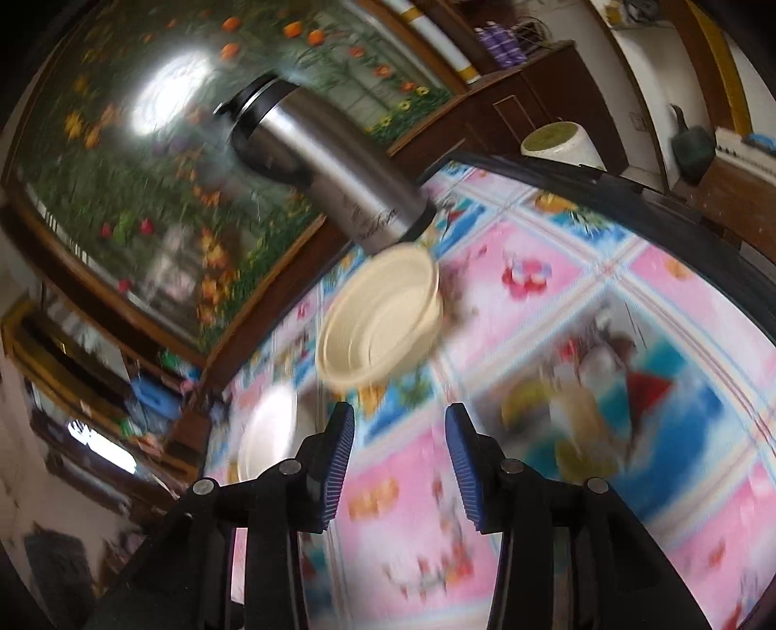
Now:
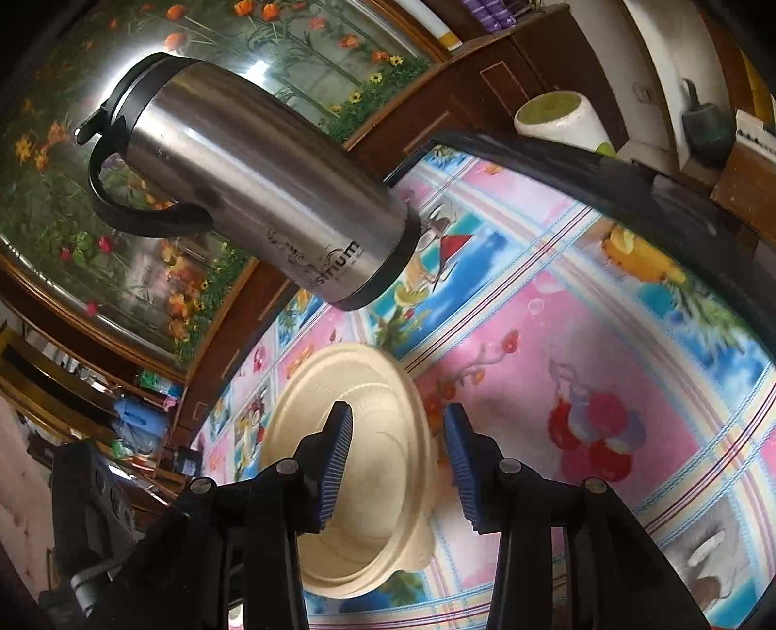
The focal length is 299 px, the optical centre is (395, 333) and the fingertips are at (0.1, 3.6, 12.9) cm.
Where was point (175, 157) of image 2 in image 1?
[288, 145]
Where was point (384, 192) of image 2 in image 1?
[415, 186]
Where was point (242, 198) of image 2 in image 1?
[328, 176]
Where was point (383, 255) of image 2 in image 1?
[411, 221]
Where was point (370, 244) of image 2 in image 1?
[403, 215]
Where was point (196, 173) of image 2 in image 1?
[301, 157]
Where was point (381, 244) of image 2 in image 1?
[410, 216]
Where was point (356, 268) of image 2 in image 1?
[394, 227]
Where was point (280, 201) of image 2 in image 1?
[351, 180]
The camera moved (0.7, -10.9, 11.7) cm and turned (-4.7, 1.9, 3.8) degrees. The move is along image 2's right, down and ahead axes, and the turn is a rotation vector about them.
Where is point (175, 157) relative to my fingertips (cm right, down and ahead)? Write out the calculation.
Same point in image 1: (288, 145)
Lens distortion: too large to triangulate
Depth by eye ~ 13.9 cm
Right of the camera ~ -15.6 cm
Down from the camera ~ -12.4 cm
From the fingertips = (right, down, depth) - fingertips = (-15.6, -12.4, 13.9) - (0.1, 3.6, 12.9) = (-15.7, -16.0, 1.0) cm
Would closing now pinch that exact spot? no
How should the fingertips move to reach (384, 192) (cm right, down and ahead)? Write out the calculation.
Same point in image 1: (415, 186)
Lens distortion: too large to triangulate
Depth by eye ~ 23.0 cm
Right of the camera ~ -0.9 cm
Down from the camera ~ -11.8 cm
From the fingertips = (right, down, depth) - fingertips = (-0.9, -11.8, 23.0) - (0.1, 3.6, 12.9) = (-1.0, -15.4, 10.1) cm
Would closing now pinch that exact spot? no
